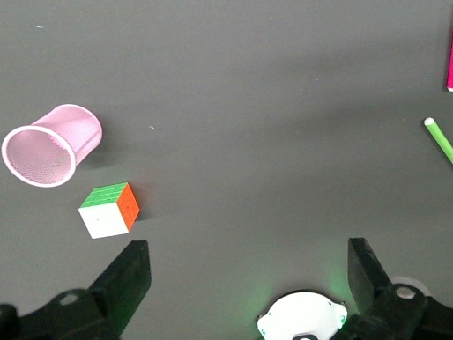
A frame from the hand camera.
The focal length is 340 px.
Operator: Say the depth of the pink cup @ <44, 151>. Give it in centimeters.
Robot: 49.3 cm
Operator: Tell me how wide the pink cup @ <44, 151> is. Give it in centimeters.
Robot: 8.7 cm
